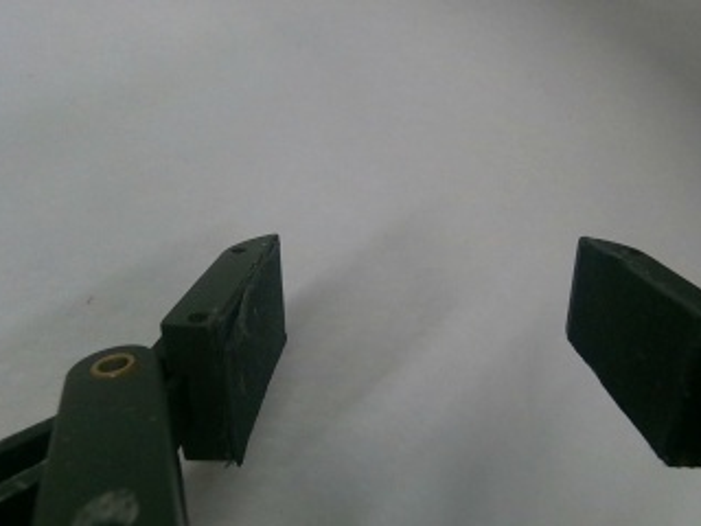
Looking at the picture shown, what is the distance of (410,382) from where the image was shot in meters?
0.129

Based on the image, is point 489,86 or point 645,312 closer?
point 645,312

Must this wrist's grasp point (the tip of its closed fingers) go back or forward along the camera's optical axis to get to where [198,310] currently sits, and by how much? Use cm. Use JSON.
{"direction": "back", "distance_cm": 4.3}

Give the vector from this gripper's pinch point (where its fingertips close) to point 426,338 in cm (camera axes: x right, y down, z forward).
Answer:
(0.5, 1.5, 2.2)

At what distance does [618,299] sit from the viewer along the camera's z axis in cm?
8.2

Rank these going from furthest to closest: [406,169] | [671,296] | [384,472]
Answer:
[406,169], [384,472], [671,296]

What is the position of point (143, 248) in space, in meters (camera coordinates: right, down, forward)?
(-0.053, -0.004, 0.124)

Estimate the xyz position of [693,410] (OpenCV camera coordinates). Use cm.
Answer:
(5.1, 2.2, 6.7)

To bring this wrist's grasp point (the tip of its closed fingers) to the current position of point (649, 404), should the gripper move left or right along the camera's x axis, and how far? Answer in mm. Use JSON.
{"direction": "right", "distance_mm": 32}

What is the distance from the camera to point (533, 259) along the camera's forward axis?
0.502ft

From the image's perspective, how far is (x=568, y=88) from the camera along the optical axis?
0.189 meters

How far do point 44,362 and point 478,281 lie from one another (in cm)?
11.5

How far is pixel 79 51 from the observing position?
0.141 m

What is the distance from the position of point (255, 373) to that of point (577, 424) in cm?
10.4

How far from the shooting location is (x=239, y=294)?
0.074 metres

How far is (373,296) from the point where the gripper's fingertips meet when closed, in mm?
26

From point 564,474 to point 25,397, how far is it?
0.445 feet

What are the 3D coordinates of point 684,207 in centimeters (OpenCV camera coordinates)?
(13.3, -2.2, 18.1)

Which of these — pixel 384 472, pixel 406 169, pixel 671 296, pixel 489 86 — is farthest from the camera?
pixel 489 86

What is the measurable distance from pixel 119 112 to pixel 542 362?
143mm

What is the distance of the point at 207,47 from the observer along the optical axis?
0.499 feet

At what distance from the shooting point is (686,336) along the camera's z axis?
0.218ft

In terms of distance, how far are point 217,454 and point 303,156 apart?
97 mm

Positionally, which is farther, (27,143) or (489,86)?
(489,86)

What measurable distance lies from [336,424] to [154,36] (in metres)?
0.128

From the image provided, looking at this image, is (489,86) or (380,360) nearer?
(380,360)

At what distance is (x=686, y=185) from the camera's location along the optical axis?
0.608ft
